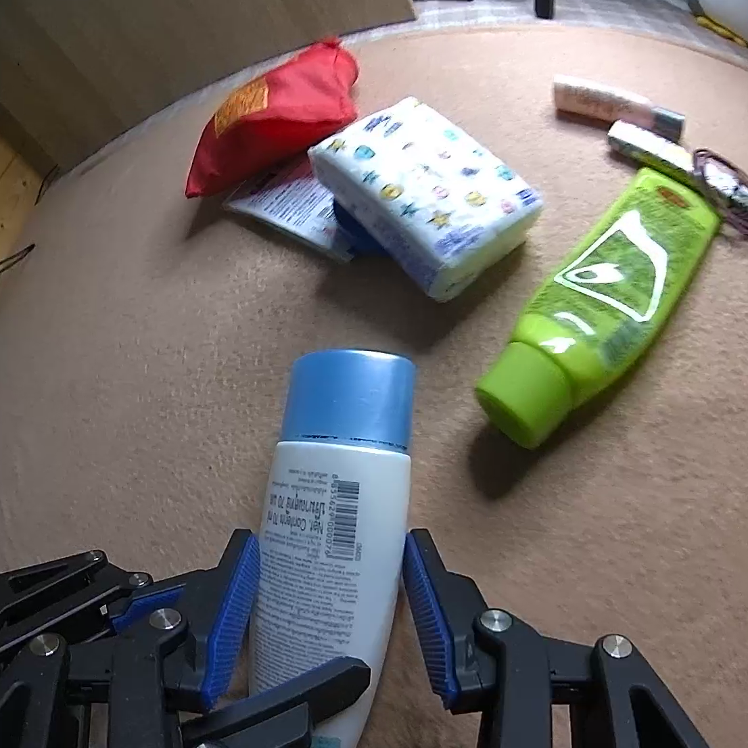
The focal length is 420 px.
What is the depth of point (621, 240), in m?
0.111
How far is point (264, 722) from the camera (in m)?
0.077
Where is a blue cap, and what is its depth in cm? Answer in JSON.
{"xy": [351, 398], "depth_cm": 11.4}
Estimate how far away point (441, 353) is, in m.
0.146
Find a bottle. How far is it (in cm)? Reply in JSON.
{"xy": [595, 316], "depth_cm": 10.7}
